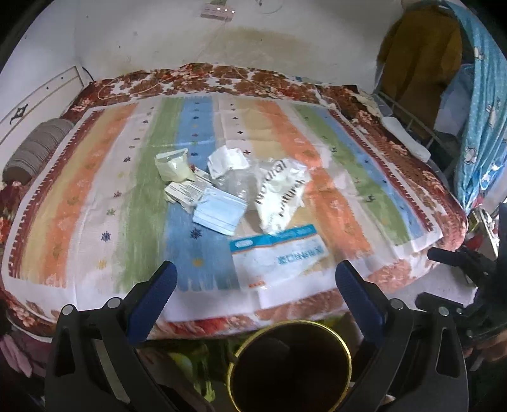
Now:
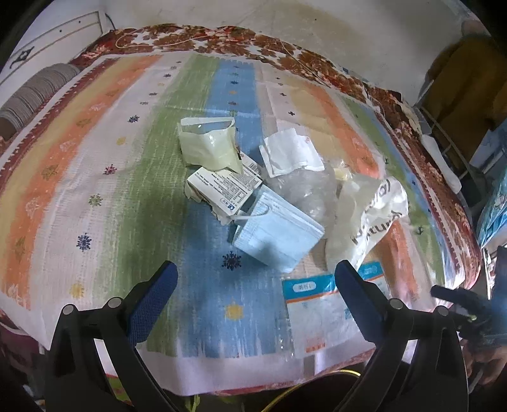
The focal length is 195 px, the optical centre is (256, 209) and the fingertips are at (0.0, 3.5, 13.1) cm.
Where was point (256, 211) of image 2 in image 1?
[202, 199]
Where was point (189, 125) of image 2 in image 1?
[161, 158]
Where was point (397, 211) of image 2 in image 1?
[300, 180]
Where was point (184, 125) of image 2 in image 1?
[159, 158]
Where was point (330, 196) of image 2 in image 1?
[252, 182]
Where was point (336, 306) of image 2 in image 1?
[269, 255]
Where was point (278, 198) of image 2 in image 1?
[215, 189]
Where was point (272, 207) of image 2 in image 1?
[211, 195]
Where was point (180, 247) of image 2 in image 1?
[164, 230]
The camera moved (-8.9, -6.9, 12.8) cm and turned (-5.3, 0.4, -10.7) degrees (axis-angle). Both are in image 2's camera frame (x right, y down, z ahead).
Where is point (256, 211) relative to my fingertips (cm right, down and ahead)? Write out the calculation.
In image 1: (202, 199)
Lens distortion: small
Corrected for the turn = (202, 199) rotated by (5.3, -0.4, 10.7) degrees = (204, 171)
Shift in x = 204 - 256 = -52 px
Pixels from centre = 204 - 256 = -52 px
Depth = (focal length * move right - pixels from centre * move ahead) / shift = (195 * (-8.9) - (-52) * 12.8) / (-52) = (-1735.5 - (-665.6)) / (-52) = -1069.9 / (-52) = 20.6 cm
Right of the camera = (x - centre x) * depth / focal length = (256 - 256) * 20.6 / 195 = 0.0 cm
Down from the camera = (y - centre y) * depth / focal length = (211 - 209) * 20.6 / 195 = 0.2 cm
Offset = (right, down, depth) - fingertips = (0.0, 0.2, 20.6) - (0.0, 3.5, 13.1) = (0.0, -3.3, 7.5) cm
Between the fingers? no
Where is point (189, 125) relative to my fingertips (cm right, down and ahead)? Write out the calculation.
In image 1: (161, 158)
Lens distortion: too large to triangulate
Depth by eye ≈ 21.5 cm
Right of the camera ≈ -8.3 cm
Down from the camera ≈ -10.3 cm
Offset = (right, down, depth) - fingertips = (-8.3, -10.3, 21.5) - (0.0, 3.5, 13.1) = (-8.3, -13.8, 8.4) cm
Between the fingers? no
